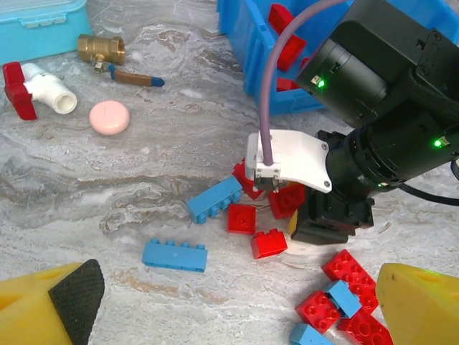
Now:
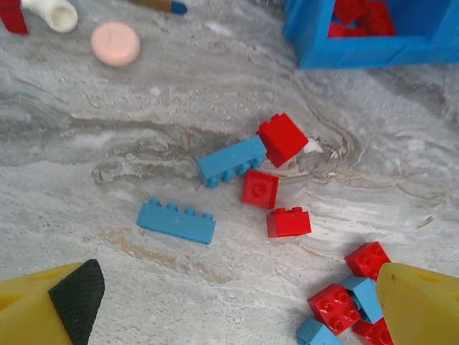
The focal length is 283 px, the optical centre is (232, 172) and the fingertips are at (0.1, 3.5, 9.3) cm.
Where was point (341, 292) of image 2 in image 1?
[321, 295]
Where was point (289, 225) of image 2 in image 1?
[268, 245]
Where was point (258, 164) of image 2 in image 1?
[236, 198]
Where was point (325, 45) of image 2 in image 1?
[276, 97]
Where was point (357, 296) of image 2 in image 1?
[334, 297]
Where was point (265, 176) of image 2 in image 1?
[245, 208]
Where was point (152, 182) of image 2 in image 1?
[151, 225]
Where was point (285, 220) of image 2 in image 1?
[265, 241]
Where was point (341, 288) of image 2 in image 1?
[321, 293]
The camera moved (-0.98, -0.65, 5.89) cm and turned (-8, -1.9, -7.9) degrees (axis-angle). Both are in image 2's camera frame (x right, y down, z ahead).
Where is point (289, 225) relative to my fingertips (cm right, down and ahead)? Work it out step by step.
In image 1: (268, 245)
Lens distortion: small
With the camera's turn undone = (268, 245) rotated by (8, 1.9, 7.9) degrees = (269, 209)
Parallax in x = 269 - 289 = -20 px
Pixels from centre = 269 - 232 = 37 px
Depth = (focal length * move right - pixels from centre * move ahead) / parallax = (283 * (-0.98) - 37 * 5.89) / (-20) = (-277.34 - 217.93) / (-20) = -495.27 / (-20) = 24.8 cm
Right of the camera = (x - centre x) * depth / focal length = (289 - 232) * 24.8 / 283 = 5.0 cm
Down from the camera = (y - centre y) * depth / focal length = (225 - 172) * 24.8 / 283 = 4.6 cm
From the fingertips = (right, down, depth) - fingertips = (5.0, 4.6, 24.8) - (0.1, 3.5, 9.3) = (4.9, 1.1, 15.5) cm
Between the fingers? no
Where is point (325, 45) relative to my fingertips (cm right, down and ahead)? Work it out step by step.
In image 1: (276, 97)
Lens distortion: small
With the camera's turn undone = (276, 97) rotated by (8, 1.9, 7.9) degrees = (301, 60)
Parallax in x = 301 - 325 = -24 px
Pixels from centre = 301 - 232 = 69 px
Depth = (focal length * move right - pixels from centre * move ahead) / parallax = (283 * (-0.98) - 69 * 5.89) / (-24) = (-277.34 - 406.41) / (-24) = -683.75 / (-24) = 28.5 cm
Right of the camera ≈ 9.4 cm
Down from the camera ≈ -13.0 cm
From the fingertips = (right, down, depth) - fingertips = (9.4, -13.0, 28.5) - (0.1, 3.5, 9.3) = (9.3, -16.5, 19.2) cm
Between the fingers? no
